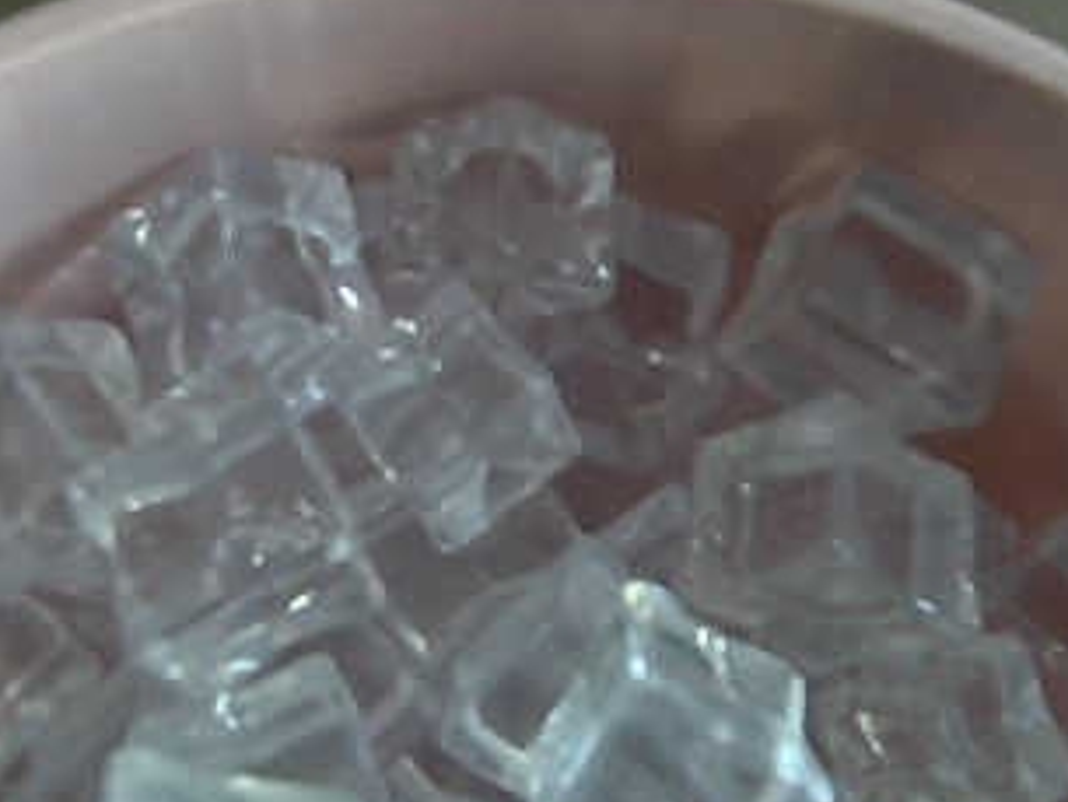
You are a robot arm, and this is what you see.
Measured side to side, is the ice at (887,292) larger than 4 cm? No.
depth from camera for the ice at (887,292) 16.9 cm.
